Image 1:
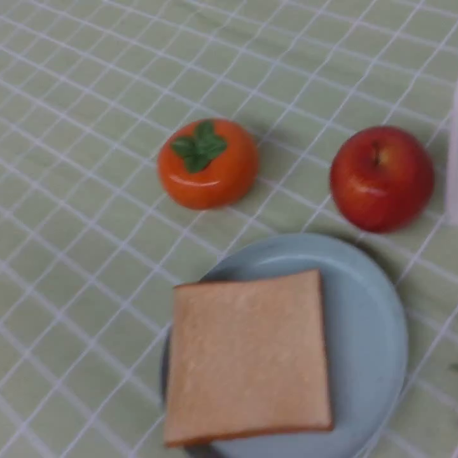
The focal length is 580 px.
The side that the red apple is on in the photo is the right.
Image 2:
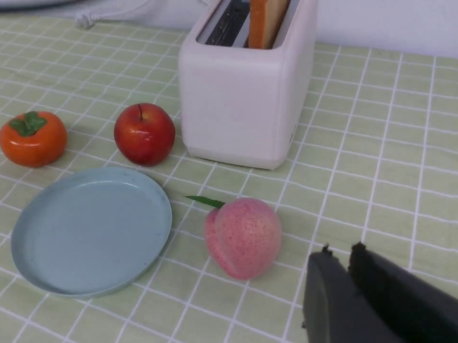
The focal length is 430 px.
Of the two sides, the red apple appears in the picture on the left.
